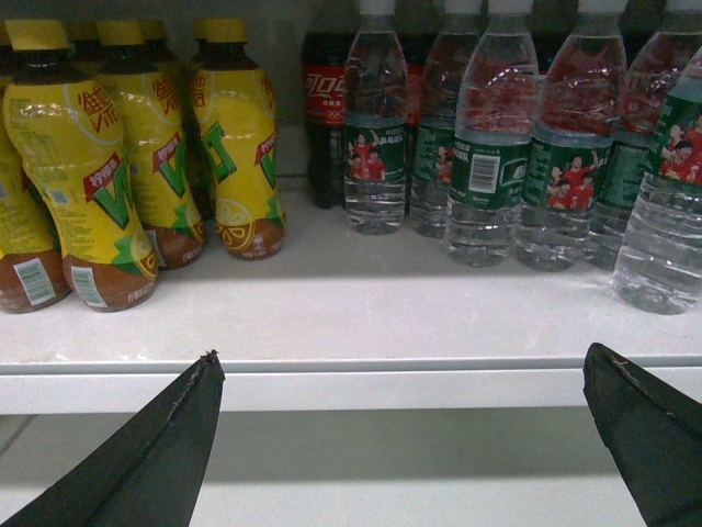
[INFO] end effector tip to the lemon tea bottles near (x=82, y=176) distance: 11.5 inches.
